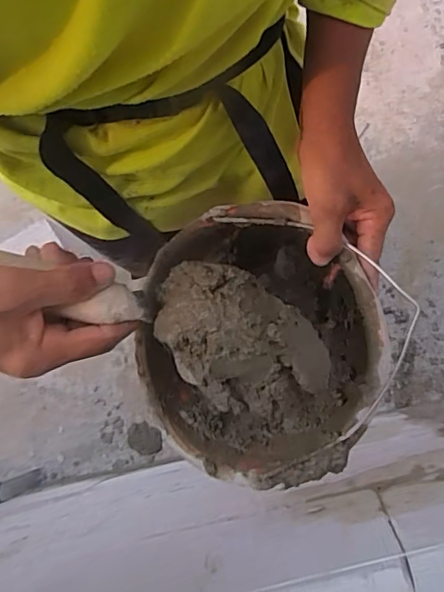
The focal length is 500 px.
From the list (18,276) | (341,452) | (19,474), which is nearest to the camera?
(18,276)

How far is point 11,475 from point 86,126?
1.13 metres

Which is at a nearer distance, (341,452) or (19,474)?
(341,452)

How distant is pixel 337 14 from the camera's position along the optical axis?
1.085 feet

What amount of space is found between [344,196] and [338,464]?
0.21 m

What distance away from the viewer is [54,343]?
35.4 cm

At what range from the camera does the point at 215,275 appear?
354 mm

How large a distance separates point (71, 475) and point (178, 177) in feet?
3.42

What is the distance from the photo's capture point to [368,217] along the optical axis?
0.38 m

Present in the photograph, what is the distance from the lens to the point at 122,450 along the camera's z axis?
128.1cm

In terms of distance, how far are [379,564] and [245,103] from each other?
32.6 centimetres

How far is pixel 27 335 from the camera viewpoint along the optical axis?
1.139 ft

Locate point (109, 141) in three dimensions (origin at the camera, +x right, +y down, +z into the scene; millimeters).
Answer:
(-80, -115, 373)

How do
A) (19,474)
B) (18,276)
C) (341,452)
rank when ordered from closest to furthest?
1. (18,276)
2. (341,452)
3. (19,474)

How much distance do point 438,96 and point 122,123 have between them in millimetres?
1211

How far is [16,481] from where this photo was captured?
1300 millimetres

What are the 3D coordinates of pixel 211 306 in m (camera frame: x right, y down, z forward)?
(-0.005, 0.004, 0.342)

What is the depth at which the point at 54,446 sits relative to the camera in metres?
1.31

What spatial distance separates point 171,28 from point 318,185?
6.48 inches

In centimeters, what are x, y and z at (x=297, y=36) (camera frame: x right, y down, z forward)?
(6.7, -23.8, 42.3)

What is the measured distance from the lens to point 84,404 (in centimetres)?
132.0

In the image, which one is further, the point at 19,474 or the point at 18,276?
the point at 19,474
